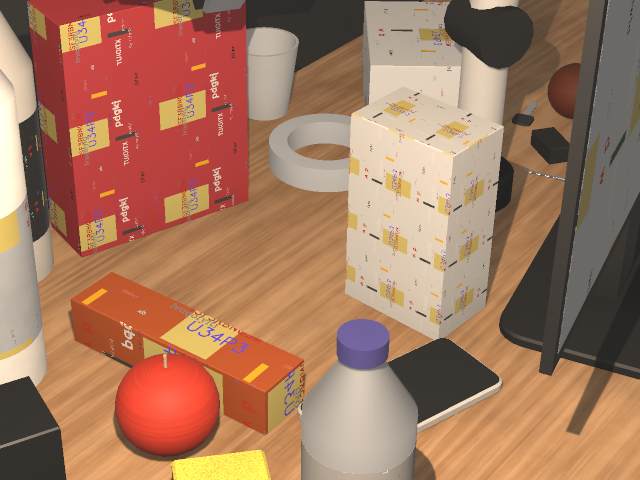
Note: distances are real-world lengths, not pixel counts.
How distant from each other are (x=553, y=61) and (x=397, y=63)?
27.7 centimetres

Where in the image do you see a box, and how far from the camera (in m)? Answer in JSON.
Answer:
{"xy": [139, 115], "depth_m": 1.115}

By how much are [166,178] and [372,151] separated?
0.225 meters

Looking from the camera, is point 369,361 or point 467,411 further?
point 467,411

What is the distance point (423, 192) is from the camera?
1.002m

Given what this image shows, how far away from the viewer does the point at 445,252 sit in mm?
1012

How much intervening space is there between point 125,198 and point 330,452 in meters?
0.444

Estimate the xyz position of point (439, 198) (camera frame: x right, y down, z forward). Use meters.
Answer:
(0.088, -0.031, 0.993)

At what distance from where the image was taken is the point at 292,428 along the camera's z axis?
3.186 ft

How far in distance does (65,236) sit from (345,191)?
262 millimetres

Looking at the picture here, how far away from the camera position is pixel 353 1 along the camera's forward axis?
2.027m

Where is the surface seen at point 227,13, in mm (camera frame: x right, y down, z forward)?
(-77, -189, 1120)

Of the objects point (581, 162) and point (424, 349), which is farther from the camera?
point (424, 349)

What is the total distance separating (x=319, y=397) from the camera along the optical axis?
777 mm

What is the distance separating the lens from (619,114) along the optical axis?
81.7cm

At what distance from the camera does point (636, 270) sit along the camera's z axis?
1131mm

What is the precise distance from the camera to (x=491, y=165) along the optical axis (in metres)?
1.015
